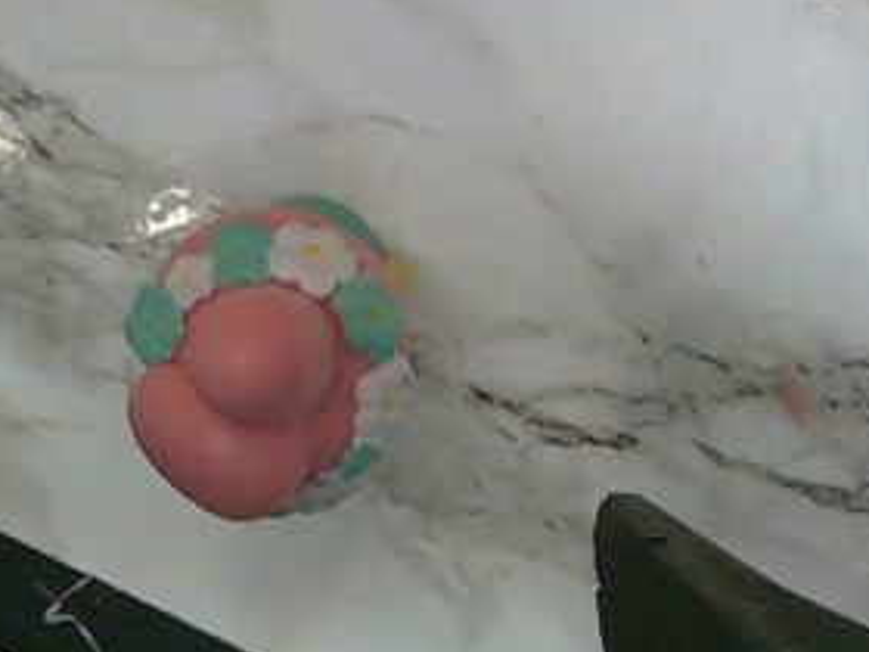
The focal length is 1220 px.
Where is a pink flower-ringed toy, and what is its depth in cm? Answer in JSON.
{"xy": [262, 367], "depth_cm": 15.0}
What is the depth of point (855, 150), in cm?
19.6
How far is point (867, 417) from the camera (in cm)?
20.8
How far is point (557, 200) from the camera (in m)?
0.204
